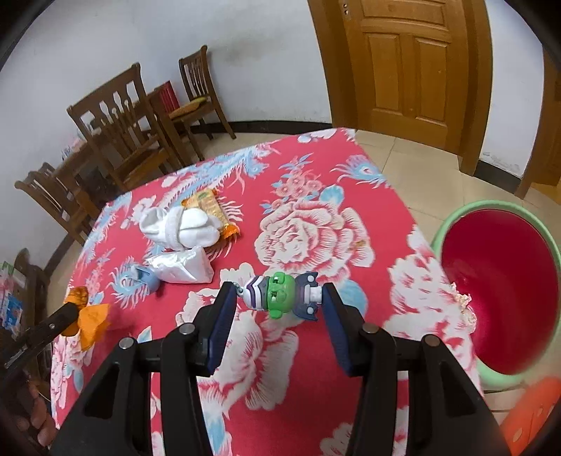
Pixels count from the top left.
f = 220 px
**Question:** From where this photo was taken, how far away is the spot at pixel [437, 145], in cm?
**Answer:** 107.1 centimeters

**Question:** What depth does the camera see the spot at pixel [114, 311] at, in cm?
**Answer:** 20.1 centimeters

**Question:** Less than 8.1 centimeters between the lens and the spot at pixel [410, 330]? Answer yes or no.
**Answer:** No

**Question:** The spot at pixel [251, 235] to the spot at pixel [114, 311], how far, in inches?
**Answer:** 8.1 inches

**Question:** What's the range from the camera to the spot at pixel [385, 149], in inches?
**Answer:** 46.6 inches

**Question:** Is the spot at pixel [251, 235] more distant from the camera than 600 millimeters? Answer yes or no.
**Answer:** No

